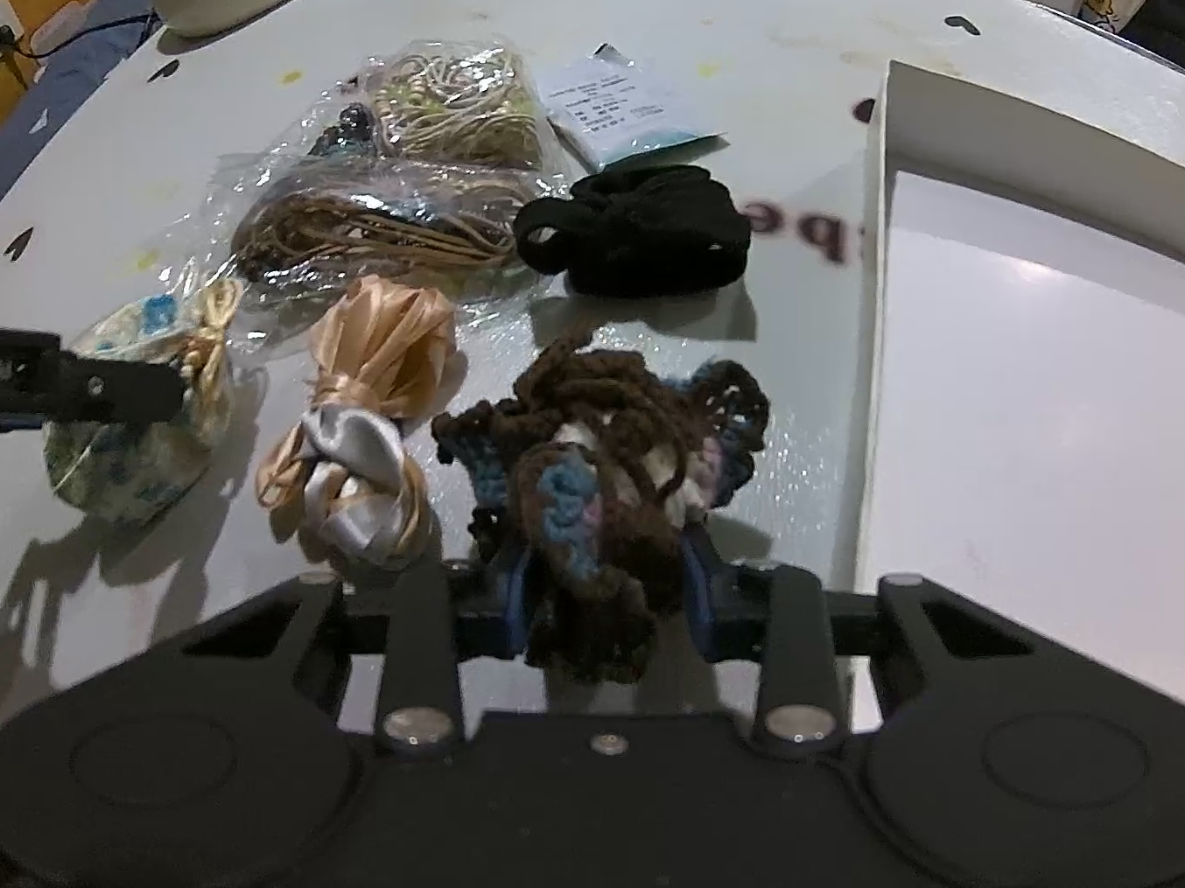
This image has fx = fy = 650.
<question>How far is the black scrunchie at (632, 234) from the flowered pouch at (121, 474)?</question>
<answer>About 0.194 meters.</answer>
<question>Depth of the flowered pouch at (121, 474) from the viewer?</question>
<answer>About 0.168 meters.</answer>
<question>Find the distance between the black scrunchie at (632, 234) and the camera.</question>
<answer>About 0.220 meters.</answer>
